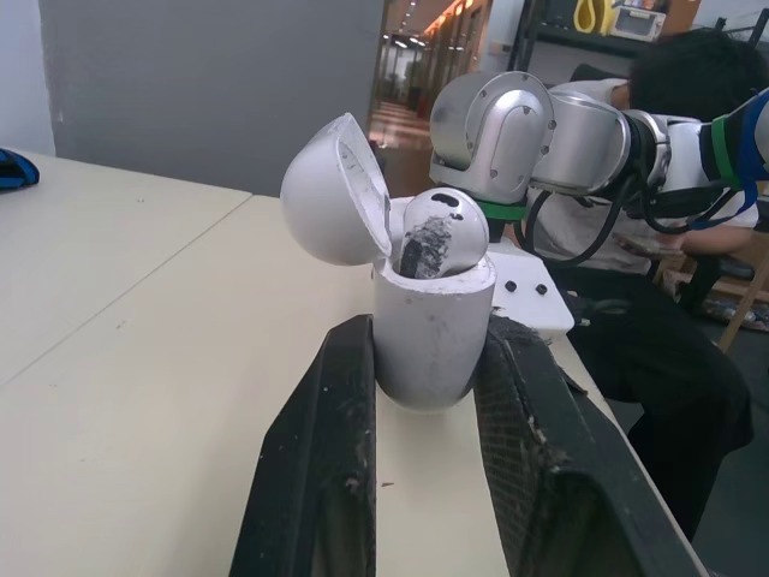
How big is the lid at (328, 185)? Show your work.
Physical span: about 2.2 cm
Endpoints: (309, 142), (363, 264)
Span in the image = sqrt((363 - 309)^2 + (264 - 142)^2) = 133 px
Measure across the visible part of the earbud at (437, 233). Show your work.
Physical span: about 1.4 cm
Endpoints: (404, 233), (488, 233)
Span in the image = 488 - 404 = 84 px
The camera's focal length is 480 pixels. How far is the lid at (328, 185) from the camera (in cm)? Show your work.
Distance = focal length * physical span / span in the image = 480 * 2.2 / 133 = 7.9 cm
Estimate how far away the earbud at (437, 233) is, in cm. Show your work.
Distance = focal length * physical span / span in the image = 480 * 1.4 / 84 = 8.0 cm
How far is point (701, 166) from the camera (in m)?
0.33
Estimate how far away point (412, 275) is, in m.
0.08
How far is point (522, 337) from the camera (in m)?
0.08
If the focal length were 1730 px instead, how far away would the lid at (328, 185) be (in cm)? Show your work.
Distance = focal length * physical span / span in the image = 1730 * 2.2 / 133 = 28.6 cm
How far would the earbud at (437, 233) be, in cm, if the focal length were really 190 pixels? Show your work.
Distance = focal length * physical span / span in the image = 190 * 1.4 / 84 = 3.2 cm
